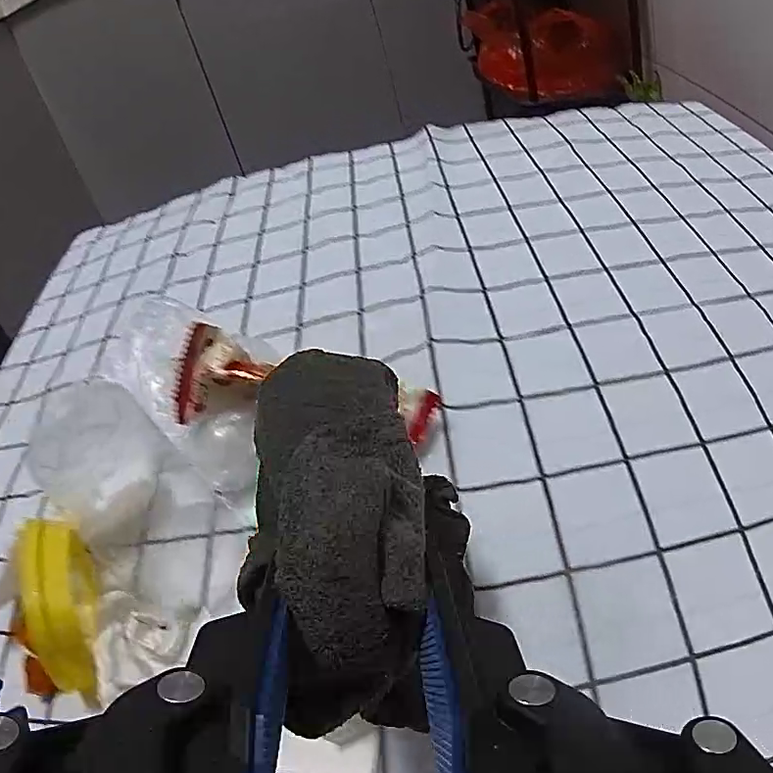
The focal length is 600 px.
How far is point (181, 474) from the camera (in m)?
0.310
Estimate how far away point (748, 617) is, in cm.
18.6
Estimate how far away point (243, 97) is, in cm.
107.2
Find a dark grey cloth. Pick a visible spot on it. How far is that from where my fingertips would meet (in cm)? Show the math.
Where the fingertips would meet: at (358, 602), depth ~ 12.9 cm
Dark grey cloth: at (341, 508), depth ~ 12.0 cm
Ahead = object depth - fingertip depth = 12.0 - 12.9 = -0.9 cm
Right of the fingertips ~ -0.4 cm
Down from the fingertips ~ -2.2 cm
Distance = sqrt(ahead**2 + right**2 + down**2) = sqrt((-0.9)**2 + (-0.4)**2 + (-2.2)**2) = 2.4 cm
